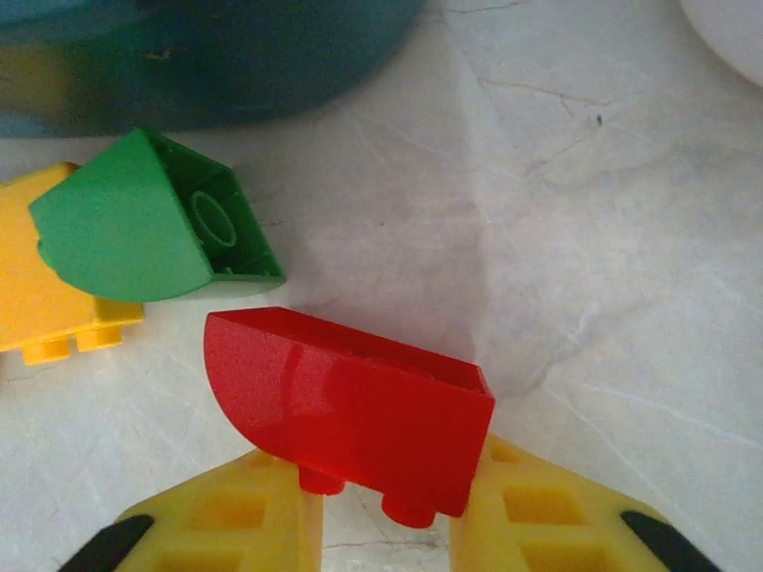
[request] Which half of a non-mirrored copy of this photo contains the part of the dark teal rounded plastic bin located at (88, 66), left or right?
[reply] Left
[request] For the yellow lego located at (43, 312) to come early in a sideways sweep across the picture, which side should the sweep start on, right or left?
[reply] Left
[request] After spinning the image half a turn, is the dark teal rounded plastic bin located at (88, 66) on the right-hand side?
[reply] Yes
